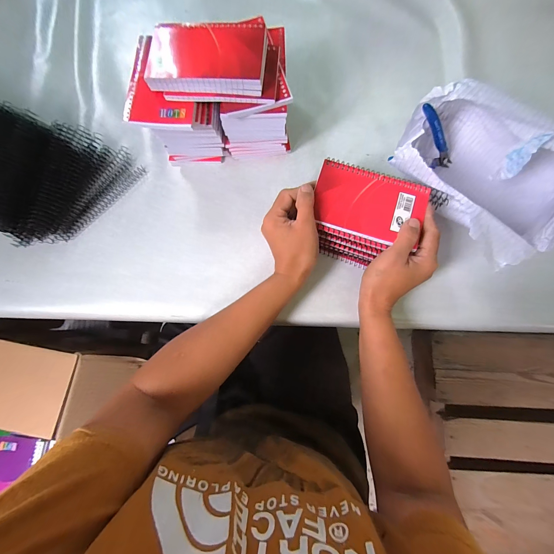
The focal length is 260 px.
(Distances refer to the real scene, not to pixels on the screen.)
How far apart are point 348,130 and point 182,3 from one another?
390 mm

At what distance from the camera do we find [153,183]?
396 mm

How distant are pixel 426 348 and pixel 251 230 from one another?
921 mm

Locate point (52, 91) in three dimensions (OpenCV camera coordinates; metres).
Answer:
(-0.369, -0.306, 0.428)

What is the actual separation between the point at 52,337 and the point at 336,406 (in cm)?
76.0

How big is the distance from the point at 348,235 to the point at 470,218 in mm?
128

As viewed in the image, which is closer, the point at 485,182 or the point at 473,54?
the point at 485,182

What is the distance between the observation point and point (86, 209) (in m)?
0.391

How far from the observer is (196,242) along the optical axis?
14.83 inches

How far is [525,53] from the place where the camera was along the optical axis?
0.423 m

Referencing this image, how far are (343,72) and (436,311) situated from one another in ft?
1.361

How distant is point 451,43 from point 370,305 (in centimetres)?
46.3

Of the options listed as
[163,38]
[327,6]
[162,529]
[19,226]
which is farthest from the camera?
[327,6]

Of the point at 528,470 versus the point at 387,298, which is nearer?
the point at 387,298

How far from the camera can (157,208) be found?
1.274ft

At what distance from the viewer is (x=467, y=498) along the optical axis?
856mm

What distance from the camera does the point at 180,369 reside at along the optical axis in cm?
26.8

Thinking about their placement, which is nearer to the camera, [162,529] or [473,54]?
[162,529]

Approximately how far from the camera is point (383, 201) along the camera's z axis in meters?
0.308

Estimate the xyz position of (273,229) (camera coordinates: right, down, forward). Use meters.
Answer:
(-0.004, -0.056, 0.306)

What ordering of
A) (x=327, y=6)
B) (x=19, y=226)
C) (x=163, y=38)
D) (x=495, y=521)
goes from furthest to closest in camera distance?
(x=495, y=521), (x=327, y=6), (x=19, y=226), (x=163, y=38)

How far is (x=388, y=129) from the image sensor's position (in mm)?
400

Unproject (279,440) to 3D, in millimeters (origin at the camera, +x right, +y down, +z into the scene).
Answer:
(3, 200, 319)
